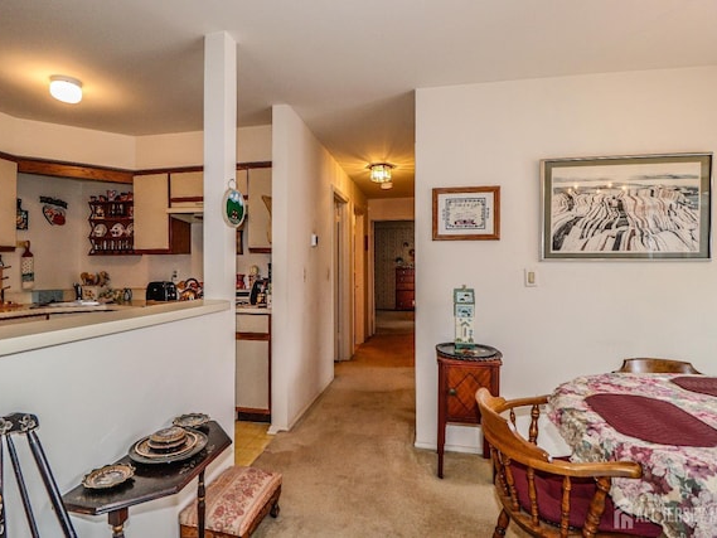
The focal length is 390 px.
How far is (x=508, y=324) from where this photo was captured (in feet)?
8.91

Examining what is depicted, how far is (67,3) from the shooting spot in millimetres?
1811

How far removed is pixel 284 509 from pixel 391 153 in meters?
3.57

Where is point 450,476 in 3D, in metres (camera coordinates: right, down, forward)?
(0.55, 1.26, 2.40)

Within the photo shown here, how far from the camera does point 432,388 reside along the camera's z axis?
282 centimetres

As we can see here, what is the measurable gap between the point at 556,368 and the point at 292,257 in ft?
6.76

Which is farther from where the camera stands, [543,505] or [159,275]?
[159,275]

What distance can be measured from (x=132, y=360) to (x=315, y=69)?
6.64 feet

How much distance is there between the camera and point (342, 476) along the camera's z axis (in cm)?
238

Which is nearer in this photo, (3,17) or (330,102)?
(3,17)

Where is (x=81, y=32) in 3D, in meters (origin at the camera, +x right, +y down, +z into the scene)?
(-1.49, -1.27, 2.06)

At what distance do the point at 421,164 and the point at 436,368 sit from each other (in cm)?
146

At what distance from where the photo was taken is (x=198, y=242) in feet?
13.1

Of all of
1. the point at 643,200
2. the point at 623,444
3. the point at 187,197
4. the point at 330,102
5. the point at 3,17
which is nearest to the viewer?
the point at 623,444

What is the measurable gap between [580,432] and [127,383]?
1594 mm

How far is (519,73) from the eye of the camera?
2.60m

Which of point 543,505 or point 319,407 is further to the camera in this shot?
point 319,407

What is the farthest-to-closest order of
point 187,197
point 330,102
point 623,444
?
point 187,197, point 330,102, point 623,444

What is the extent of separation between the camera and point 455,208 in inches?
109

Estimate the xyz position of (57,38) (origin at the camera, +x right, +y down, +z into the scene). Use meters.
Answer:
(-1.67, -1.28, 2.11)

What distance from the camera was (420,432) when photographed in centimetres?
282

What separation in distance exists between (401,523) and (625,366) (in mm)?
1389

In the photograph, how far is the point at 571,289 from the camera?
8.69ft
